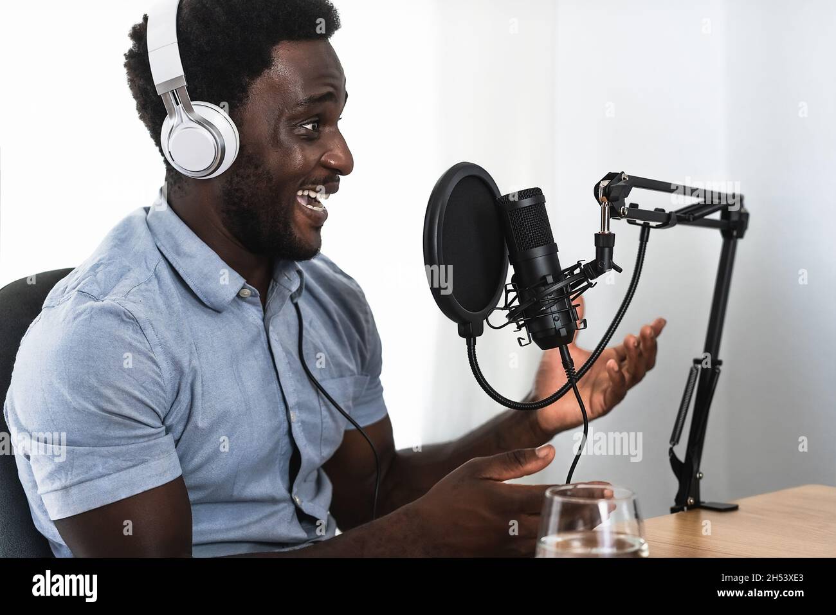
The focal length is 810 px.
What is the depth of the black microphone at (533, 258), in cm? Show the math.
Opposite edges: (509, 193), (552, 348)
Real size across the view ≈ 15.6 cm
Size in pixels = √((552 - 509)² + (348 - 193)²) = 161 px
Distance = focal length × real size / size in pixels = 810 × 15.6 / 161 = 78.5 cm
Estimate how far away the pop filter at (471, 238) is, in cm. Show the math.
Opposite edges: (455, 164), (476, 336)
Real size across the view ≈ 16.6 cm
Size in pixels = √((476 - 455)² + (336 - 164)²) = 173 px
Distance = focal length × real size / size in pixels = 810 × 16.6 / 173 = 77.7 cm
